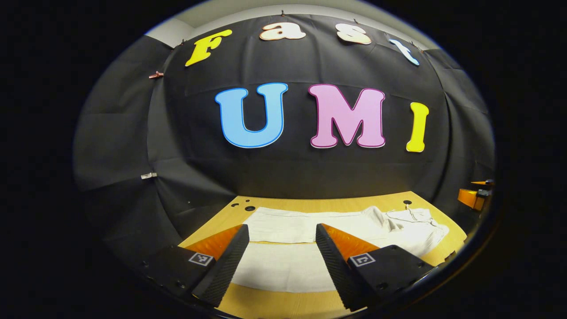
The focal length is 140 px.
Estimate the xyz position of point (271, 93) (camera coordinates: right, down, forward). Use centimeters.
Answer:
(-4.1, -28.3, 45.8)

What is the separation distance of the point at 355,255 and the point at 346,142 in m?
0.489

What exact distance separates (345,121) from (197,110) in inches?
24.56

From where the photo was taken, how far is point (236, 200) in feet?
2.156

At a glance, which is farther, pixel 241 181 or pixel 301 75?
pixel 241 181

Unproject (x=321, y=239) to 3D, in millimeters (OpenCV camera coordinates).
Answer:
(41, 93, 125)

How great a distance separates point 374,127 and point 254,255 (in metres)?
0.647

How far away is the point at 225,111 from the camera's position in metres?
0.502

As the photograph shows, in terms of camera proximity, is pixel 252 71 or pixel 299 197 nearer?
pixel 252 71

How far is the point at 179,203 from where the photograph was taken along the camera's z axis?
0.605 meters

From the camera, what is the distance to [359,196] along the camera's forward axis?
59.4 centimetres

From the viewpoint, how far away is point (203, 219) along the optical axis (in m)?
0.664

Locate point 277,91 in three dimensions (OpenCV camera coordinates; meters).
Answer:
(-0.020, -0.292, 0.454)

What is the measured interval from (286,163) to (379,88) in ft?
1.733

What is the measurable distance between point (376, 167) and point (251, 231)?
22.93 inches

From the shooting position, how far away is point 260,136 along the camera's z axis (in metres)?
0.525

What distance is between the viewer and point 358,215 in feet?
1.569

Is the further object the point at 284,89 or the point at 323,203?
the point at 323,203

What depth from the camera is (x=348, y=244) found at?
97mm

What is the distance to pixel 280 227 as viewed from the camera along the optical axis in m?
0.458

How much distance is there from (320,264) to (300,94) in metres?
0.609
